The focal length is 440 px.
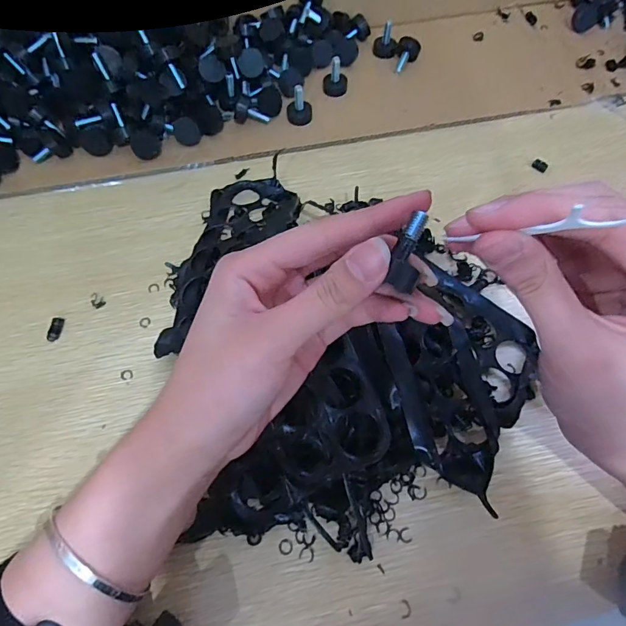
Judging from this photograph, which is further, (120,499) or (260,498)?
(260,498)

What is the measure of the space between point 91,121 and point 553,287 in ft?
1.328

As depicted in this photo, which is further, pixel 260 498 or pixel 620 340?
pixel 260 498

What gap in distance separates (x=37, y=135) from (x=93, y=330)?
20.6 cm

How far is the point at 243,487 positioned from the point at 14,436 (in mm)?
166

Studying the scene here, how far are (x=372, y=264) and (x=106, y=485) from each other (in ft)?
0.476

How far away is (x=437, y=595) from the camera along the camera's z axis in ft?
0.833

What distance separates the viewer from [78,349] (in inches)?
12.79

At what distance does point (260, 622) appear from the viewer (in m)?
0.247

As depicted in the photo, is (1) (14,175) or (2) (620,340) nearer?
(2) (620,340)

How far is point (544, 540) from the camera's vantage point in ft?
0.873

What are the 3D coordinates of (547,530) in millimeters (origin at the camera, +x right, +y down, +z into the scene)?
(142, 131, 269)

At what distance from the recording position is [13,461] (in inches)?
11.37

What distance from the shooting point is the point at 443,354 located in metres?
0.292

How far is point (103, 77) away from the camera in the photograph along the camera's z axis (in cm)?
40.6

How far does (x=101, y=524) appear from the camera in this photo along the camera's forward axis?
0.185 m

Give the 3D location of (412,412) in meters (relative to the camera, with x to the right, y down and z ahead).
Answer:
(0.061, 0.061, 0.273)

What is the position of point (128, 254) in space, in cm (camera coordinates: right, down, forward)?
(-15.1, -4.8, 36.5)

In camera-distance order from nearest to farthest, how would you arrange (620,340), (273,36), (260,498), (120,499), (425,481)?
(620,340), (120,499), (260,498), (425,481), (273,36)

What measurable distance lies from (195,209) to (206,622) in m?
0.299

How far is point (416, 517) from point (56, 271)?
326 mm

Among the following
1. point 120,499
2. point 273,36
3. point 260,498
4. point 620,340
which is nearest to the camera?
point 620,340

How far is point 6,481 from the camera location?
0.283m
